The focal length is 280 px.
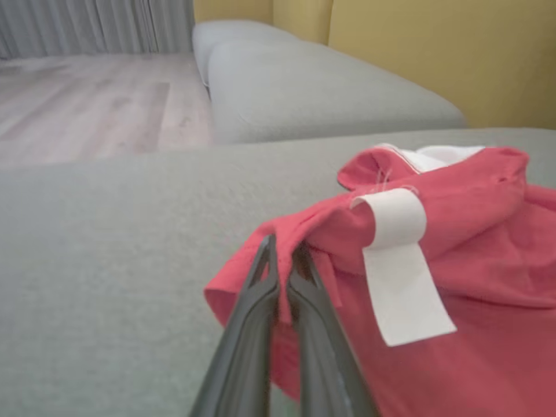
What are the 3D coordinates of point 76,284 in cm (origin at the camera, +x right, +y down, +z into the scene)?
(-13.2, 5.0, 18.1)

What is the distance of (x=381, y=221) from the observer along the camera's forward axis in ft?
0.33

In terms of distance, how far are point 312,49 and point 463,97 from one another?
2.012 ft

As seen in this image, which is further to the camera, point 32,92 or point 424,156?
point 32,92

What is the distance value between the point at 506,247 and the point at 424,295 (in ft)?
0.33

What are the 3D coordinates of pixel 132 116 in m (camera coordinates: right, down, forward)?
(-0.765, -0.483, 1.506)

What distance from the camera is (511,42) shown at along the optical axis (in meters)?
0.59

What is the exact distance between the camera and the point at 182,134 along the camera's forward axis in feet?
4.36

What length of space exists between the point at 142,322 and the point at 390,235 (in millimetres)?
145

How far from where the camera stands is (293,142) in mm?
373

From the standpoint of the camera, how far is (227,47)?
3.915 ft

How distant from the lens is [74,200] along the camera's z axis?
0.856ft

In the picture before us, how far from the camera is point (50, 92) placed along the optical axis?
1853mm

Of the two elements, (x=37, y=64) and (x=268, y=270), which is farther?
(x=37, y=64)

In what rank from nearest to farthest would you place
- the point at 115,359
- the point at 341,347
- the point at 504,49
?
1. the point at 341,347
2. the point at 115,359
3. the point at 504,49

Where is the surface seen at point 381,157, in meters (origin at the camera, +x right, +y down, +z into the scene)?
(0.092, -0.045, 0.252)

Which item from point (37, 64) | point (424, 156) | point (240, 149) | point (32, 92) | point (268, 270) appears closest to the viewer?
point (268, 270)

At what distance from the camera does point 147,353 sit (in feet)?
0.48

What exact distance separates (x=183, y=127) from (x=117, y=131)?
29.8 centimetres

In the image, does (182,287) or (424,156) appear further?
(424,156)

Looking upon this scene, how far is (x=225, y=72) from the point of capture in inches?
36.40

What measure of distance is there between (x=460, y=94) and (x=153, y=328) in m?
0.87

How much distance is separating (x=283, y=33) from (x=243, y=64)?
1.00 meters
